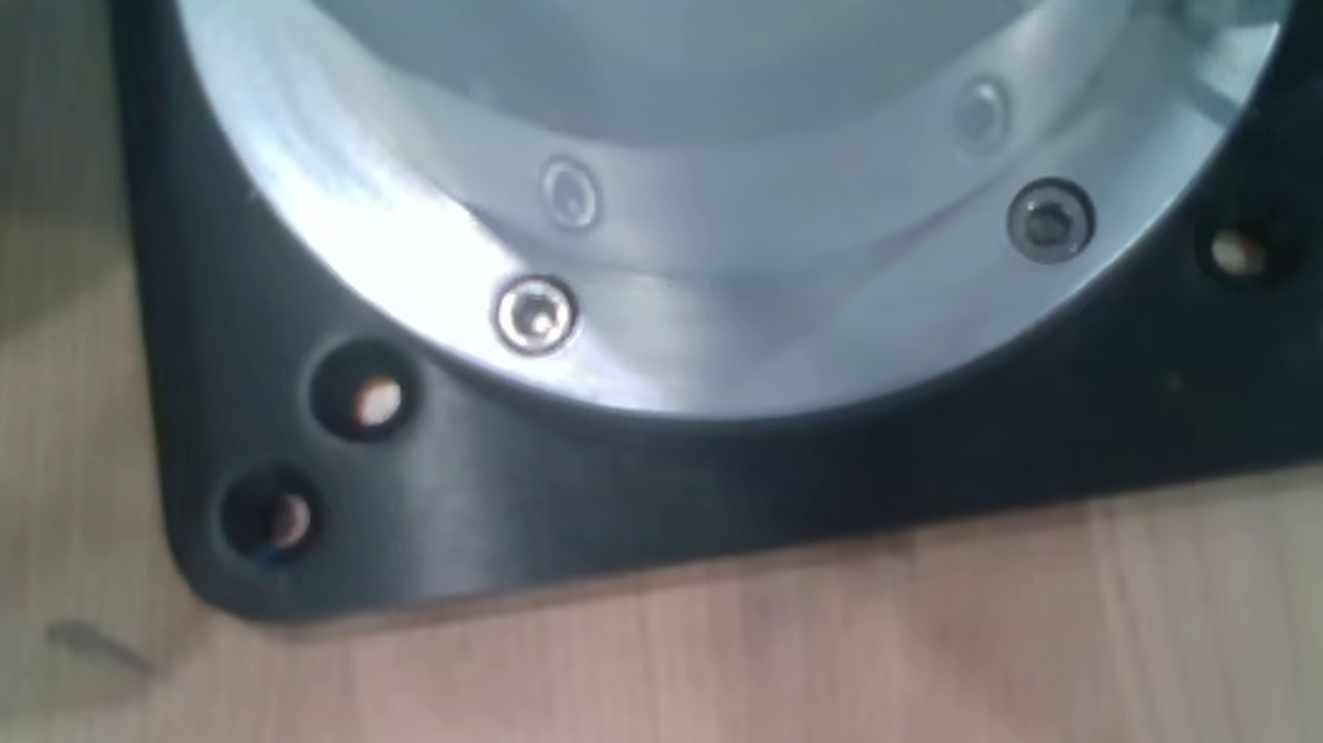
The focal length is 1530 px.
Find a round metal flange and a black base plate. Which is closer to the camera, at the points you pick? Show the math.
Round metal flange: pixel (774, 172), depth: about 10.9 cm
Black base plate: pixel (1178, 374), depth: about 16.1 cm
Comparison: 10.9 < 16.1
Answer: round metal flange
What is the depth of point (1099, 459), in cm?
16.4
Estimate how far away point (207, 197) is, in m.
0.176
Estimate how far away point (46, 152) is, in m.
0.185
